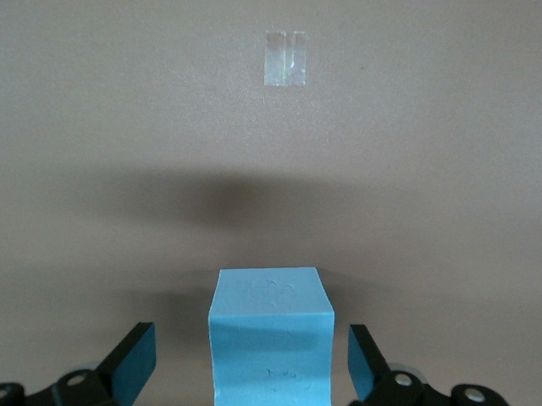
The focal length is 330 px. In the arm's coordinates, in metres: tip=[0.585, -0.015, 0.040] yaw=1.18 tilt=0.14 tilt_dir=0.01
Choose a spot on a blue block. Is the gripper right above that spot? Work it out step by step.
Blue block: at (272, 316)
Where the gripper would land: (253, 330)
Error right in the picture ≈ 0.010 m
Error up in the picture ≈ 0.015 m
Picture right, in the arm's axes = (cos(yaw), sin(yaw)) = (cos(1.18), sin(1.18)) = (0.381, 0.925)
Picture up, in the arm's axes = (-sin(yaw), cos(yaw)) = (-0.925, 0.381)
Move = error right · picture right + error up · picture up = 0.010 · (0.381, 0.925) + 0.015 · (-0.925, 0.381) = (-0.010, 0.015) m
Goal = tip + move = (0.585, -0.015) + (-0.010, 0.015) = (0.575, 0.000) m
Distance to move = √((-0.010)² + 0.015²) = 0.018 m
Lined up (within 0.02 m)? 0.018 < 0.02, so yes
